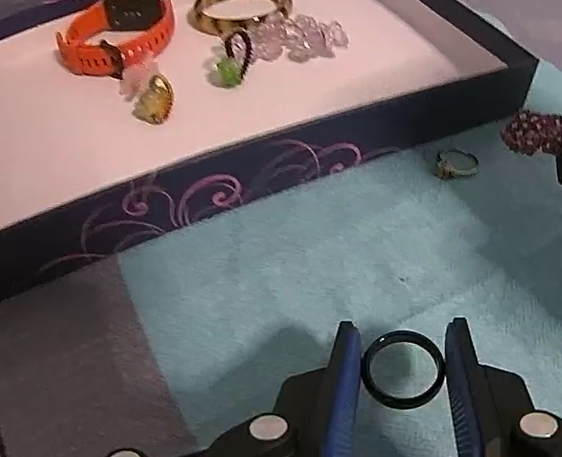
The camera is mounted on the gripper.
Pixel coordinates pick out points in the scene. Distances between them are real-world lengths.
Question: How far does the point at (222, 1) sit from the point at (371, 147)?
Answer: 17.6 centimetres

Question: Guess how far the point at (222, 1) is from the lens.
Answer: 29.4 centimetres

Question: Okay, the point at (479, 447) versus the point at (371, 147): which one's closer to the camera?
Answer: the point at (479, 447)

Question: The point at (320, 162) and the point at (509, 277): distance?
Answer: 8.2 centimetres

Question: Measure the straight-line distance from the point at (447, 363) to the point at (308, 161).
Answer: 9.6 centimetres

